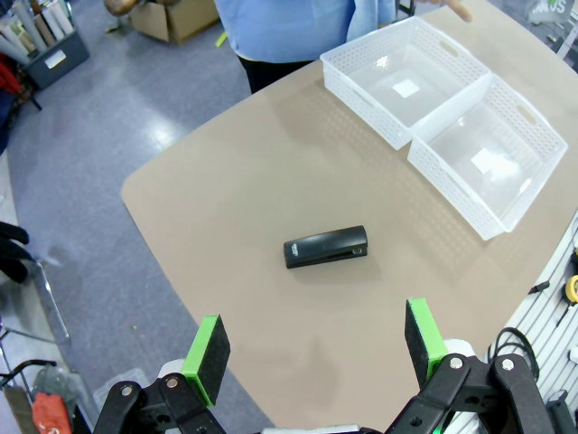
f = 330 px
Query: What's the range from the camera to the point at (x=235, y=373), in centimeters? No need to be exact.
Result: approximately 42 centimeters
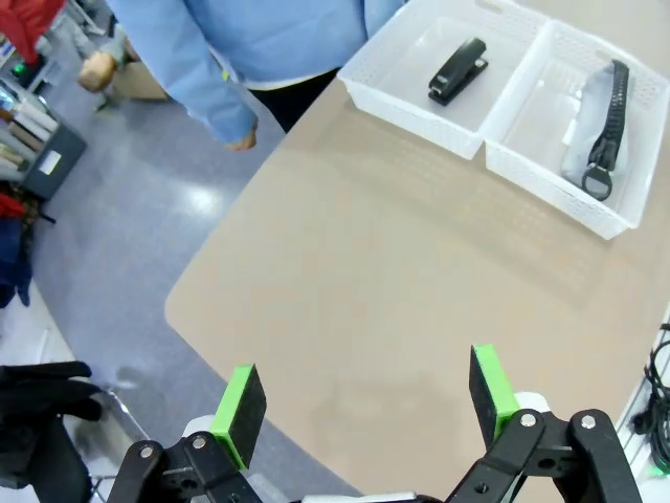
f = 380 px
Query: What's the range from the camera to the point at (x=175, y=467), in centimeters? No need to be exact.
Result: approximately 9 centimeters
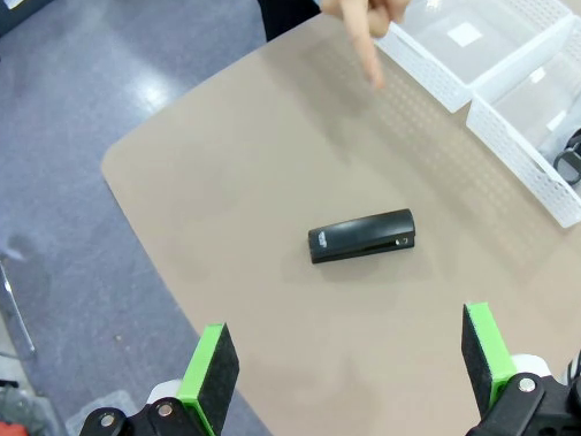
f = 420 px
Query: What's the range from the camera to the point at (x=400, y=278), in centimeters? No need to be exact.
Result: approximately 46 centimeters
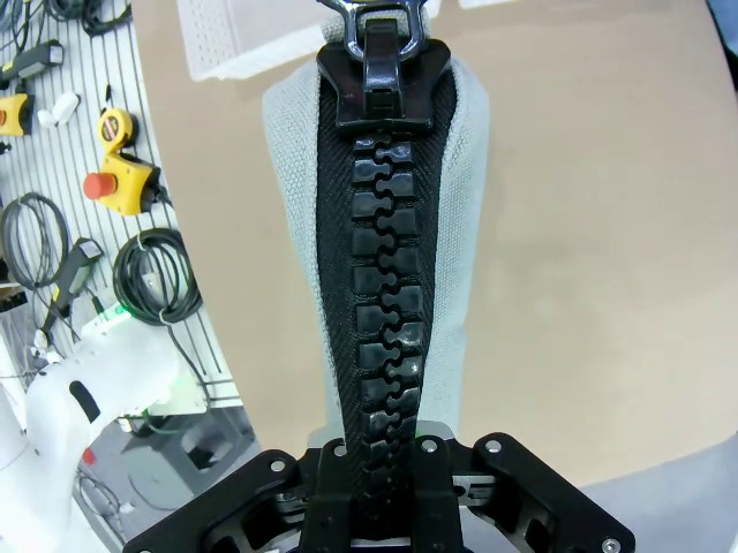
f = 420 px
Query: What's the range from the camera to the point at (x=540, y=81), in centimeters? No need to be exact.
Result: approximately 31 centimeters
